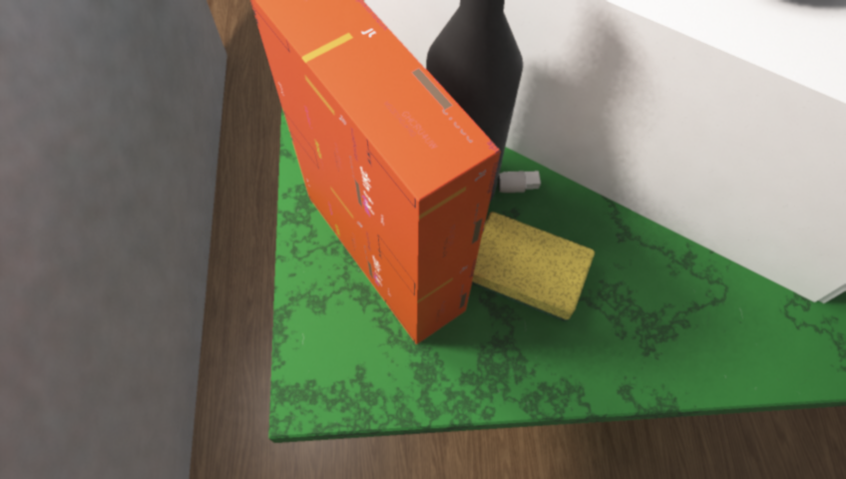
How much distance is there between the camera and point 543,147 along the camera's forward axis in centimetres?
65.0

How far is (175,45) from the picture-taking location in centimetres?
128.3

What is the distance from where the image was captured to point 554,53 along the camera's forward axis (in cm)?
53.8

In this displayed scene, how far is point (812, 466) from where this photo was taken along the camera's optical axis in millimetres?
1256

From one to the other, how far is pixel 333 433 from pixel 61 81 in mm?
612

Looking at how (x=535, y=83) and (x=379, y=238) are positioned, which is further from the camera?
(x=535, y=83)

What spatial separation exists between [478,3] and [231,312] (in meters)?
1.103

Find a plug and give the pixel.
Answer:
(518, 181)

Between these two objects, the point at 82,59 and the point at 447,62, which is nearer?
the point at 447,62

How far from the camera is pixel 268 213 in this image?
58.56 inches

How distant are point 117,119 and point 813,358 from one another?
98.0 centimetres

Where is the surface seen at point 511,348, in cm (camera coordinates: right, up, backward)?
(8.2, -10.1, -58.7)

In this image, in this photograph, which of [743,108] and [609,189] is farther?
[609,189]

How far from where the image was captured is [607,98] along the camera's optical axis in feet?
1.793

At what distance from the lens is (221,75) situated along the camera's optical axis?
5.353 feet

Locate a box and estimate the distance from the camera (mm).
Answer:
(382, 154), 357 mm

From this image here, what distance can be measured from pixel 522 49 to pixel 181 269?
3.022 ft

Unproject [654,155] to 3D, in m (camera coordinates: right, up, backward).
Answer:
(0.208, 0.076, -0.570)

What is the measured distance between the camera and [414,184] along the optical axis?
348 millimetres
